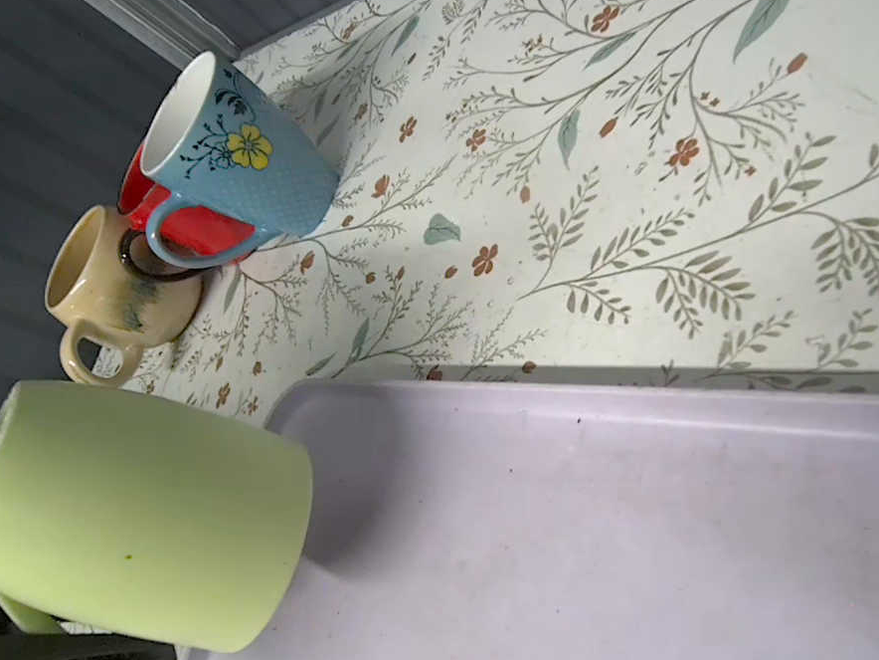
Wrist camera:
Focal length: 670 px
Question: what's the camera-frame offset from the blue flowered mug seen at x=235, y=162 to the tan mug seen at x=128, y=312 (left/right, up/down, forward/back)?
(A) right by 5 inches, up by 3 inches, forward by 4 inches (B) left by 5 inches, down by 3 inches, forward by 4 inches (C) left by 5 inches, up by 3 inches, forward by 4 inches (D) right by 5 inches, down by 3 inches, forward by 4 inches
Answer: B

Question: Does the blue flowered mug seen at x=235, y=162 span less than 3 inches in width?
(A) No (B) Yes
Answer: A

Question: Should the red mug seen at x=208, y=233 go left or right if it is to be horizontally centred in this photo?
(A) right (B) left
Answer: A

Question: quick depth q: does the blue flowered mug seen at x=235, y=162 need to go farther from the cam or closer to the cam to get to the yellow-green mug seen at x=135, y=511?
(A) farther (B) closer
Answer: B

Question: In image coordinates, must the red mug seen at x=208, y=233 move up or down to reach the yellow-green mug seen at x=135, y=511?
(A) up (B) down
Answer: B

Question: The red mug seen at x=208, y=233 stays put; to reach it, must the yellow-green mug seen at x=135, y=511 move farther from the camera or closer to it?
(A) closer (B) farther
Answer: B

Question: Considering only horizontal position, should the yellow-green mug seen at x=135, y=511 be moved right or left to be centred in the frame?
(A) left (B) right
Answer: B

